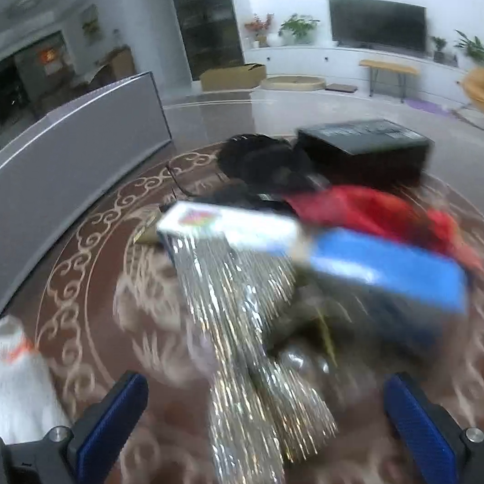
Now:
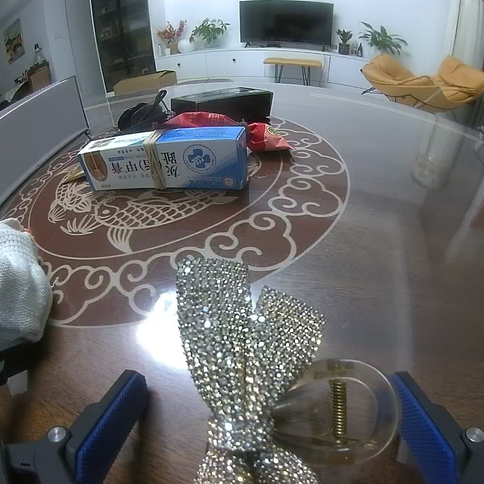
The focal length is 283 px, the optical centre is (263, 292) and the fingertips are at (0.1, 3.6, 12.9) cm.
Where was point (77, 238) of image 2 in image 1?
[162, 384]
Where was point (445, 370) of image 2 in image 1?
out of view
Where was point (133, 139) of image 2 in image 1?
[262, 235]
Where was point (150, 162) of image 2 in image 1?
[294, 287]
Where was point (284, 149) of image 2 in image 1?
[471, 268]
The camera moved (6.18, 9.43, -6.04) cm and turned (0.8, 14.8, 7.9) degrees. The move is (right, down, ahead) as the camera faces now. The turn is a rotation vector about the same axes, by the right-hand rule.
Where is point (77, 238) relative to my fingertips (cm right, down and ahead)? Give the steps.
In image 1: (162, 384)
Lens distortion: too large to triangulate
Depth by eye ≈ 17.0 cm
Right of the camera ≈ -13.5 cm
Down from the camera ≈ -3.9 cm
From the fingertips = (right, down, depth) − fingertips = (-13.5, -3.9, 17.0) − (0.1, 3.6, 12.9) = (-13.6, -7.5, 4.1) cm
Would the fingertips close on that exact spot? no
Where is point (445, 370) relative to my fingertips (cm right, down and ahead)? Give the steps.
In image 1: out of view, so can't triangulate
Depth by eye ≈ 11.3 cm
Right of the camera ≈ 8.8 cm
Down from the camera ≈ 3.8 cm
From the fingertips = (right, down, depth) − fingertips = (8.8, 3.8, 11.3) − (0.1, 3.6, 12.9) = (8.7, 0.2, -1.6) cm
Would the fingertips close on that exact spot? no
